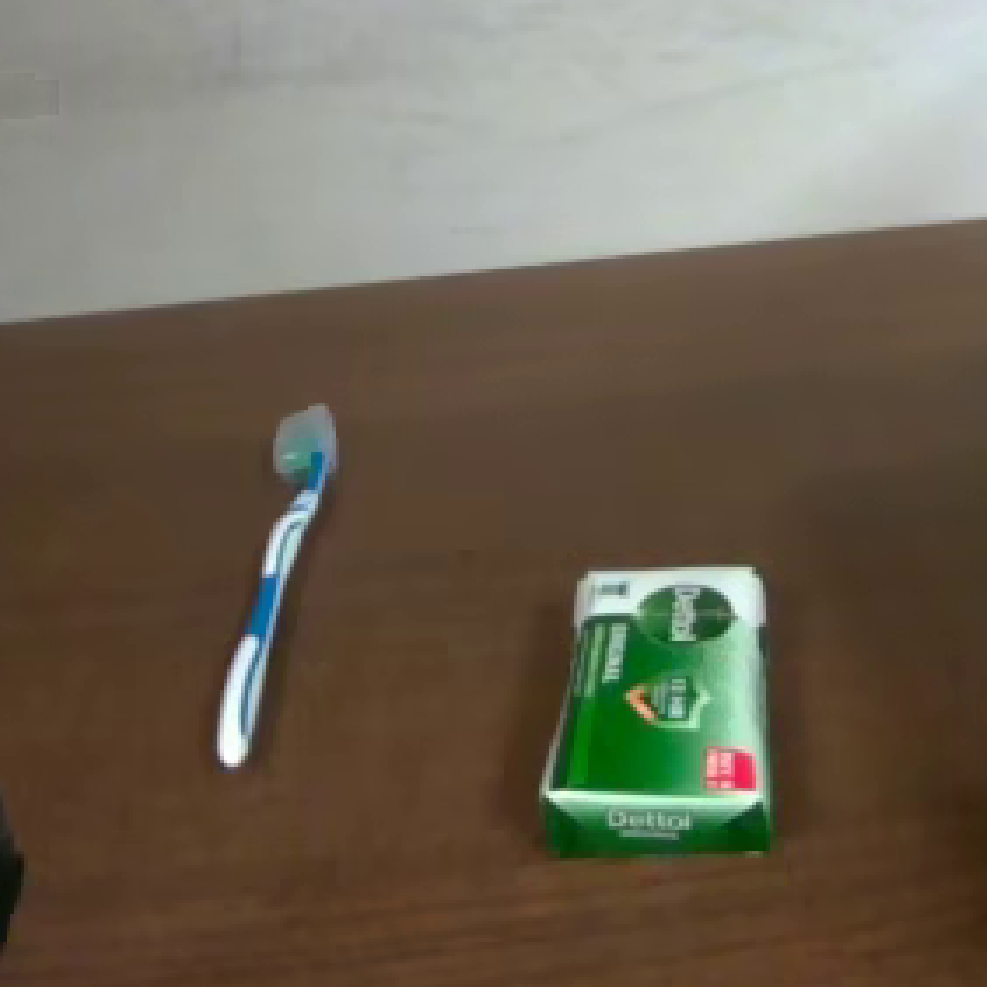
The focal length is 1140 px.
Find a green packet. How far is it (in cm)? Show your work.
Location: (656, 775)
Edge pixels: (565, 714), (765, 708)
Size in the image = √((765 − 565)² + (714 − 708)²) = 200 px
Physical size ≈ 5.2 cm
Distance from the camera = focal length × physical size / size in the image = 1140 × 5.2 / 200 = 29.6 cm
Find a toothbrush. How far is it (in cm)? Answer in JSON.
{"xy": [306, 449], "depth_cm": 46.2}
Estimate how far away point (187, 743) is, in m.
0.34
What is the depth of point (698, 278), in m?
0.59
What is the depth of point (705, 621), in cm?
32.0
